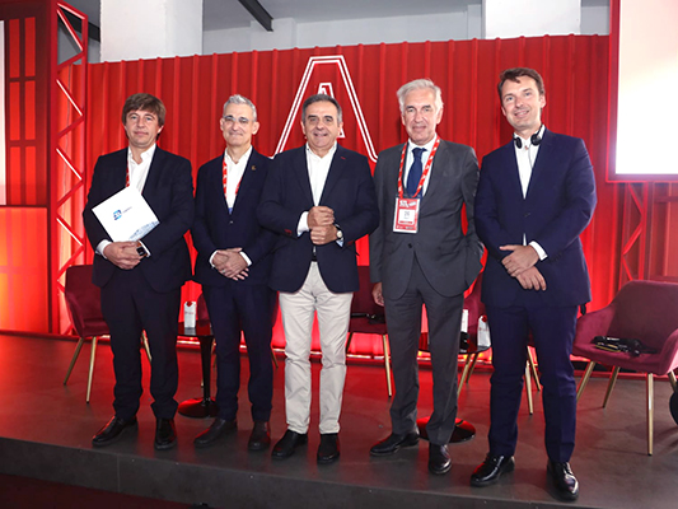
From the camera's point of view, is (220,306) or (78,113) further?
(78,113)

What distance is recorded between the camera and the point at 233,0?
23.9ft

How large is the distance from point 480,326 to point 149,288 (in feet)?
6.72

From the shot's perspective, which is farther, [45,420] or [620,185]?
[620,185]

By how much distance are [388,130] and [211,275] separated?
2.56 metres

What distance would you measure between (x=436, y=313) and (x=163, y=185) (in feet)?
4.97

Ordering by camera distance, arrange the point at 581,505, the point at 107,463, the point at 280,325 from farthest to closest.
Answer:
1. the point at 280,325
2. the point at 107,463
3. the point at 581,505

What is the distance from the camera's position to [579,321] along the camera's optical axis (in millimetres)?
3324

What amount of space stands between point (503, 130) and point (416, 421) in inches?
106

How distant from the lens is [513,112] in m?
2.20

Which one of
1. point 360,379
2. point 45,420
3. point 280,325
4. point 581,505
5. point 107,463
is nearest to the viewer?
point 581,505

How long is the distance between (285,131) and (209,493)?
10.6 ft

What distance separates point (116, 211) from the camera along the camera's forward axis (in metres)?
2.45

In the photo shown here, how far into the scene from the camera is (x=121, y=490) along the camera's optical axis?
97.2 inches

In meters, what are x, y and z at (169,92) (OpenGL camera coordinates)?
(-1.68, 1.61, -5.00)

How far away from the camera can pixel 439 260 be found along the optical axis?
7.70 feet

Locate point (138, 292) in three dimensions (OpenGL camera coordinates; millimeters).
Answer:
(-1011, -189, -2529)

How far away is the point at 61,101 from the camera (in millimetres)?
5278

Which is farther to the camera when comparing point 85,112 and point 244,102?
point 85,112

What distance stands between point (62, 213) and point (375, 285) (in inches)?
164

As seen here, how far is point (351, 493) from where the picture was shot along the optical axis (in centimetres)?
222

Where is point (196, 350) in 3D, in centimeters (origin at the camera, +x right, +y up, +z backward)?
(-137, -93, -485)

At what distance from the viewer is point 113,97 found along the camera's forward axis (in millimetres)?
5151
